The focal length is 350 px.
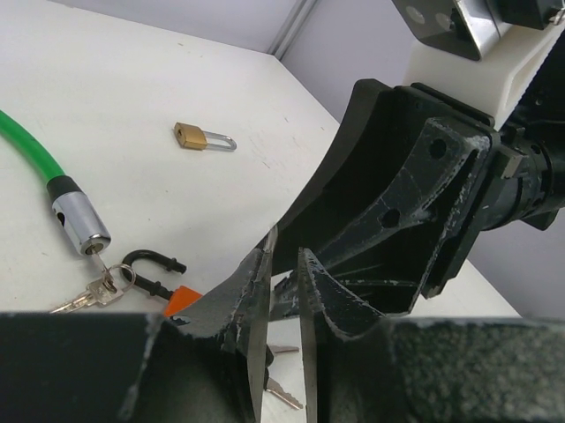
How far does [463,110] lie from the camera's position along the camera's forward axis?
141 mm

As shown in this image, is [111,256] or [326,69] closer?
[111,256]

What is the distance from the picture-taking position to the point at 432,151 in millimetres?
135

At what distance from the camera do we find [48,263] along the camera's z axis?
0.211m

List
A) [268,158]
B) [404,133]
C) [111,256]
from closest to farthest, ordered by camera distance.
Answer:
[404,133]
[111,256]
[268,158]

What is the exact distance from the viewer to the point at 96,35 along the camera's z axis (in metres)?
0.403

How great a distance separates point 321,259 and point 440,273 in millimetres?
63

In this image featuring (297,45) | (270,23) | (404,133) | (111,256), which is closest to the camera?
(404,133)

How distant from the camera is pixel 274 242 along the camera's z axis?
183 mm

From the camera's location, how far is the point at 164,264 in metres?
0.250

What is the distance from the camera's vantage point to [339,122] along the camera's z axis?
0.707 meters

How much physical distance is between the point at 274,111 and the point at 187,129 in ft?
0.698

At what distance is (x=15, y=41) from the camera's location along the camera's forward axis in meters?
0.321

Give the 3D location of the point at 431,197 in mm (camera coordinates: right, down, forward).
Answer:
(58, -7, 135)

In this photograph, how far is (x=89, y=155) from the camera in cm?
28.2

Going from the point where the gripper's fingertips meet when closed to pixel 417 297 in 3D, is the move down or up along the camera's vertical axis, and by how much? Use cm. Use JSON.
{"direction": "down", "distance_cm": 2.4}

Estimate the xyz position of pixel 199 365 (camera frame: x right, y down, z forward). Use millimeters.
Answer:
(-9, 17, 39)

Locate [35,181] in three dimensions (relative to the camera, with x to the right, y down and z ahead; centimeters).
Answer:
(-17.4, -2.4, 24.1)

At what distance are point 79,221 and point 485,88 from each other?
231 millimetres

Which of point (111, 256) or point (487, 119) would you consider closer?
point (487, 119)

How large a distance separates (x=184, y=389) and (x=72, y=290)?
0.213 m

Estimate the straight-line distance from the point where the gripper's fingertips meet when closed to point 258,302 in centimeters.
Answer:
6.3

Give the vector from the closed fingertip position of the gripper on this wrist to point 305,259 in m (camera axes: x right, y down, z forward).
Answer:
(0.008, -0.002, -0.024)

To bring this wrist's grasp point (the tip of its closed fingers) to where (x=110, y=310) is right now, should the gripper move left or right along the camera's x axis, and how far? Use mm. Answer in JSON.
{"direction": "left", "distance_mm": 107}

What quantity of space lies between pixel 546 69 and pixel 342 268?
0.460ft

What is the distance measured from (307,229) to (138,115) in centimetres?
25.4

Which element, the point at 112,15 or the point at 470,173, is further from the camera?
the point at 112,15
